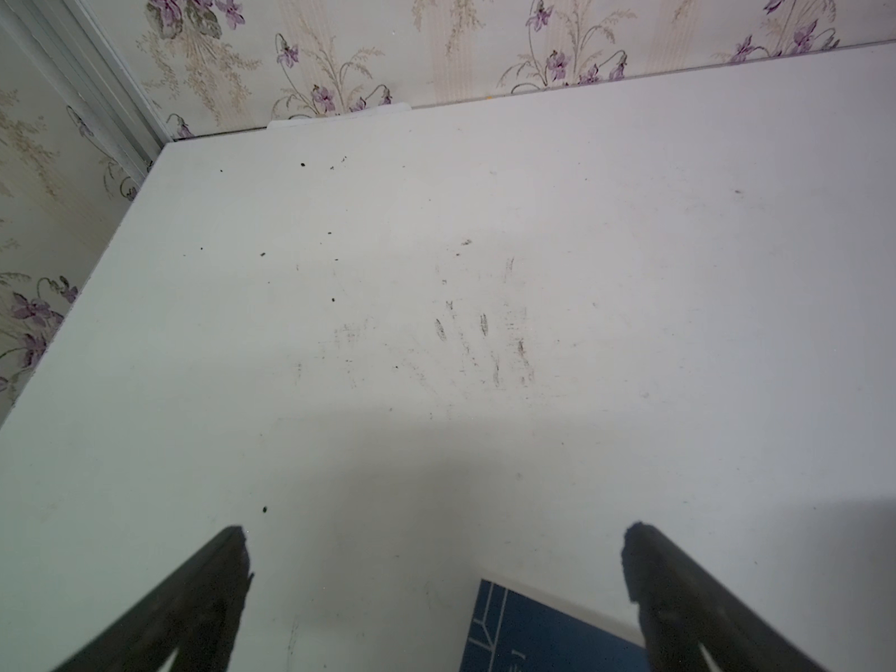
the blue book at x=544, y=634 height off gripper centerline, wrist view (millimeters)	down by 61
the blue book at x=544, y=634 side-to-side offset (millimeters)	right by 34
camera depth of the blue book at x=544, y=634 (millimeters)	132
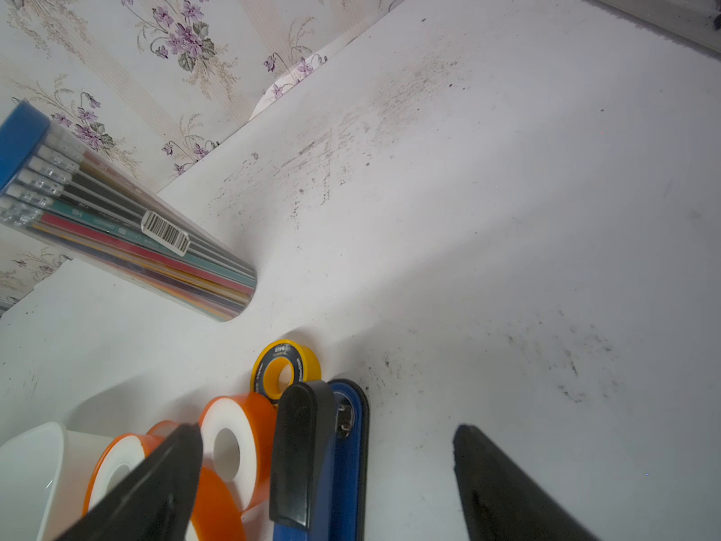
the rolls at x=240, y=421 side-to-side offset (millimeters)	left by 56
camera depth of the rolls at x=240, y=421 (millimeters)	207
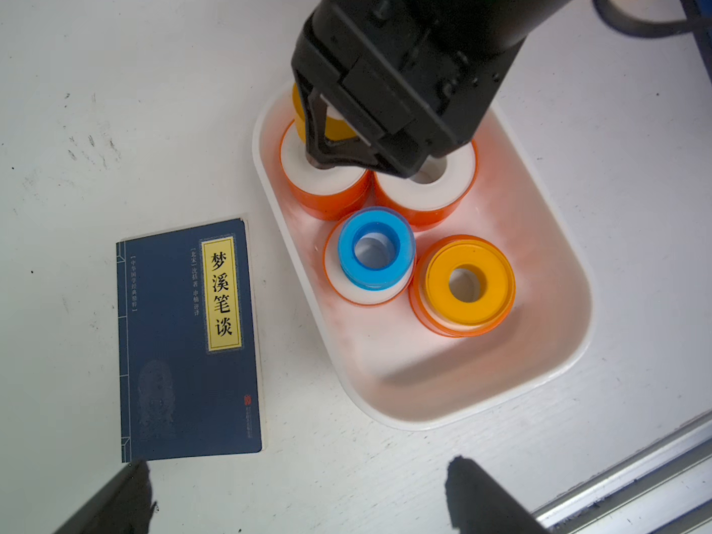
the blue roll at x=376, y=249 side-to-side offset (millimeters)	right by 51
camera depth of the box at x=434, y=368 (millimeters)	265
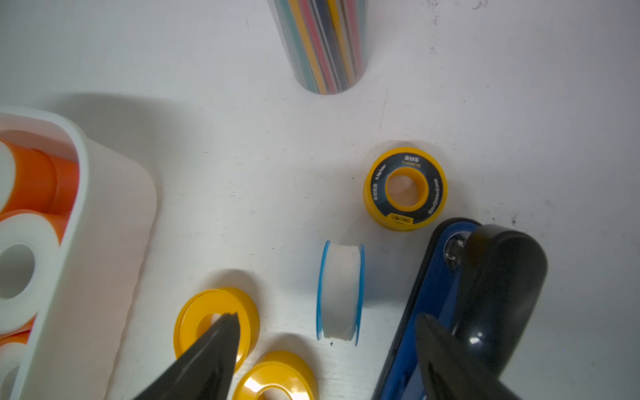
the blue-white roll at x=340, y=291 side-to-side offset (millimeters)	right by 9
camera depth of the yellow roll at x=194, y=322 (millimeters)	157
